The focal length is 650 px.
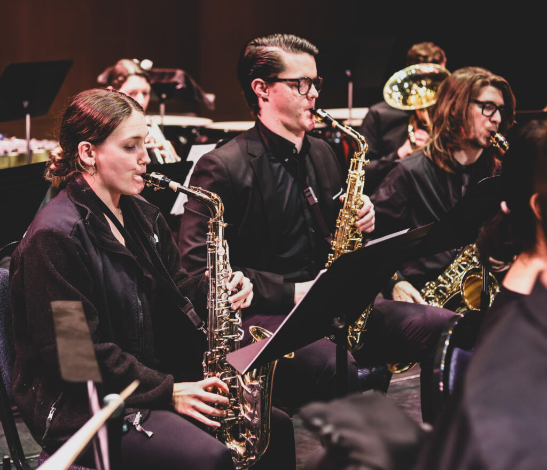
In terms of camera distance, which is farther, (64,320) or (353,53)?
(353,53)

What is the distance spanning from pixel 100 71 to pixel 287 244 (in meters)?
5.88

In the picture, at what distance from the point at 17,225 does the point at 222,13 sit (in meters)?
6.66

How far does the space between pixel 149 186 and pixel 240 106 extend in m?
6.26

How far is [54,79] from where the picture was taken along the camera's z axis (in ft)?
15.3

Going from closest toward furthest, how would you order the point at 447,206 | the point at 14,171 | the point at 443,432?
1. the point at 443,432
2. the point at 14,171
3. the point at 447,206

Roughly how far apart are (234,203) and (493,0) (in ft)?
16.5

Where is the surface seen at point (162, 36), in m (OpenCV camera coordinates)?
(-1.44, -2.58, 8.41)

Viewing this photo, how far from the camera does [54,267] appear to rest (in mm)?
1808

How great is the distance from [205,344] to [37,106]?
3.12 meters

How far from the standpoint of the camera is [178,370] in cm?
233

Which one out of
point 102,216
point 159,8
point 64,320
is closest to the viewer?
point 64,320

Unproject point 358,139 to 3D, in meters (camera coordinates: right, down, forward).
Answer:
(0.41, -0.46, 3.12)

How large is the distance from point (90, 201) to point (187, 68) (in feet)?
23.4

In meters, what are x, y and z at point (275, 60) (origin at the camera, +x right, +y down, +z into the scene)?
(0.01, -0.77, 2.87)

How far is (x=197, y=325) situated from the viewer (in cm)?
224

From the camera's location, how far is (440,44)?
273 inches

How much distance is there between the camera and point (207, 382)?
2.05 m

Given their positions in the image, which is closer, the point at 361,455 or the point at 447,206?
the point at 361,455

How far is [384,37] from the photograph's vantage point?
225 inches

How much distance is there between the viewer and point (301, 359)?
8.10ft

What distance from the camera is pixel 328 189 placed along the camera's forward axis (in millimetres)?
3018
